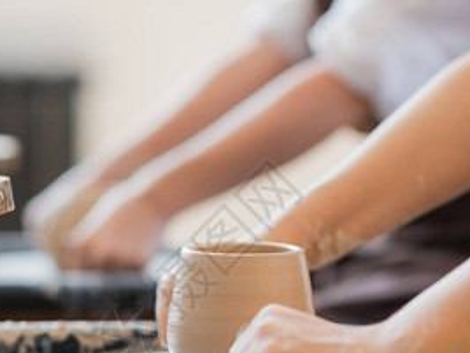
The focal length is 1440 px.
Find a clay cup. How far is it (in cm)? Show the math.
Pixel: (228, 299)
Endpoints: (169, 350), (297, 246)
Span in pixels = √((297 - 169)² + (350 - 246)²) = 165 px
Physical span ≈ 10.6 cm
Distance from the camera = focal length · physical span / span in pixels = 1440 · 10.6 / 165 = 92.5 cm
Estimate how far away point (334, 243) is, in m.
1.05
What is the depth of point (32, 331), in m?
1.08
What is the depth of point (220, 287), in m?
0.92
